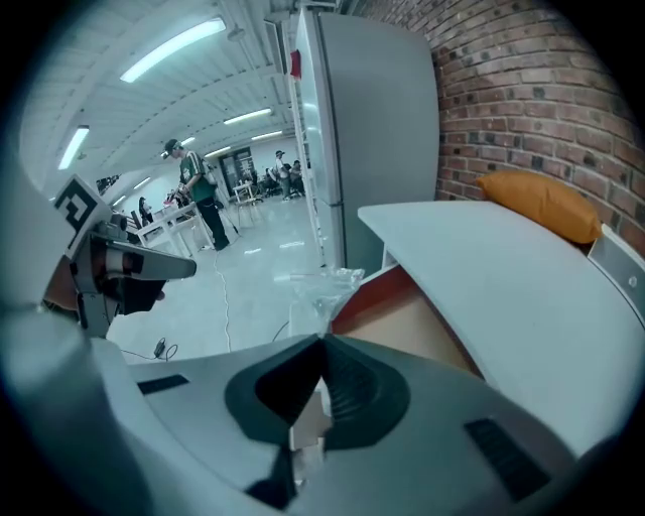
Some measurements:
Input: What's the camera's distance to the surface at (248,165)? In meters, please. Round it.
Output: 3.49 meters
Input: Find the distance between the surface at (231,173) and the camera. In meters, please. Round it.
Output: 3.50 meters
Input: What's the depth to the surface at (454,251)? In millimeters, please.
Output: 156 millimeters
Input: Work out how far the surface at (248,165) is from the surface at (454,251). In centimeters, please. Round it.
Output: 473 centimeters
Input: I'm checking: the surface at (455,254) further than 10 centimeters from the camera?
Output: Yep
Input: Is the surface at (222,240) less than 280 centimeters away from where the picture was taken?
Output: Yep
